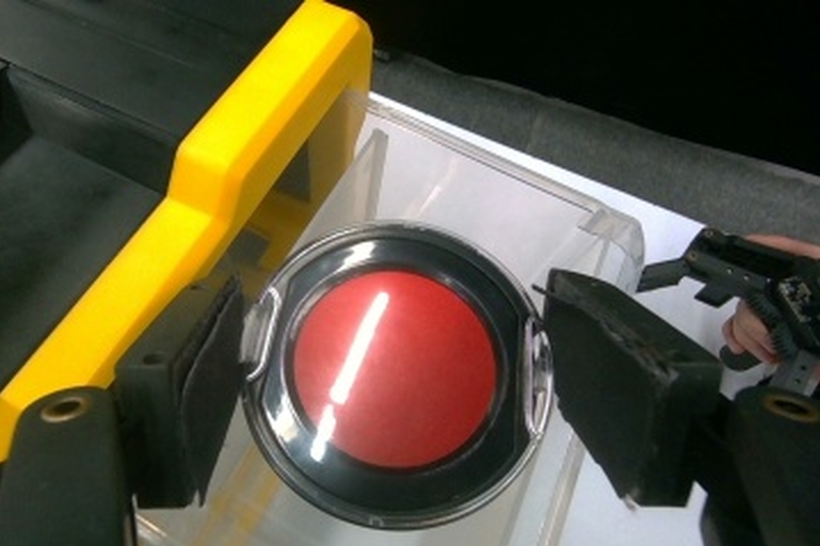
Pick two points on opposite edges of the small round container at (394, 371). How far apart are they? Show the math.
Real size ≈ 5.0 cm
Edges: (250, 376), (549, 376)
Size in the image = 549 − 250 = 299 px
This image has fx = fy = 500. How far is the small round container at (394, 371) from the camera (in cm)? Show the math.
Distance = focal length × real size ÷ size in the image = 500 × 5.0 ÷ 299 = 8.4 cm
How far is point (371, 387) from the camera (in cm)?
8.2
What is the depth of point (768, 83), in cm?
124.5
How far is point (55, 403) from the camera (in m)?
0.064
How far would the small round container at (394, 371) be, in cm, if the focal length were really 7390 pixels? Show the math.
Distance = focal length × real size ÷ size in the image = 7390 × 5.0 ÷ 299 = 123.6 cm
